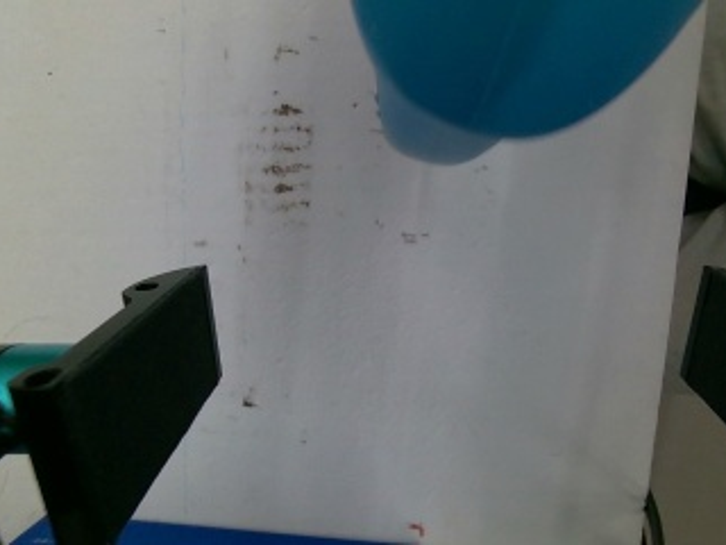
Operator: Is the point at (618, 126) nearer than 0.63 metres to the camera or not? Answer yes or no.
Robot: yes
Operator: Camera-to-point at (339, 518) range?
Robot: 0.321 metres
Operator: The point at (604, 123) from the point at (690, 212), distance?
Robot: 0.276 metres
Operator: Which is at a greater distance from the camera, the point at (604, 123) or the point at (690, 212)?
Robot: the point at (690, 212)
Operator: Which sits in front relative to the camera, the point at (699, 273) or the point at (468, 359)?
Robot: the point at (468, 359)
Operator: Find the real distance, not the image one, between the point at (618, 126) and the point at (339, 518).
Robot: 0.299 metres
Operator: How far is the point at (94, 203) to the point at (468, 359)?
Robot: 0.247 metres
